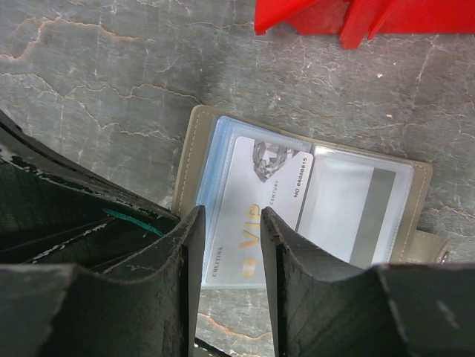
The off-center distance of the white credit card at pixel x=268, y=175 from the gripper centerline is 0.021 m right.
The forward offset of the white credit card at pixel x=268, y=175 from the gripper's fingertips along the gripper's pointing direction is 0.026 m.
